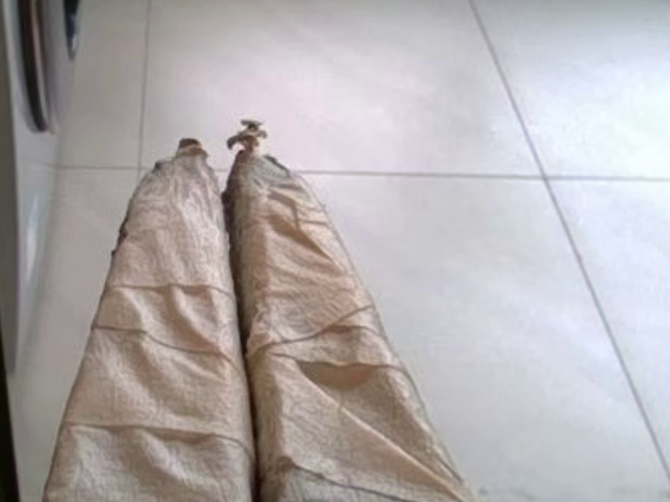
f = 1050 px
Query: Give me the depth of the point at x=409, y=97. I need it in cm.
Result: 167.5 cm
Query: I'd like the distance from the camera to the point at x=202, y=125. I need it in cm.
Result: 159.9 cm
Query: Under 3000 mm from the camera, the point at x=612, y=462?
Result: yes
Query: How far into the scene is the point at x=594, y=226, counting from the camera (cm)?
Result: 149.1 cm
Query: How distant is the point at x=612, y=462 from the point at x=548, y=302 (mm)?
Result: 237 mm
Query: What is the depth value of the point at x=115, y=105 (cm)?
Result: 159.8 cm
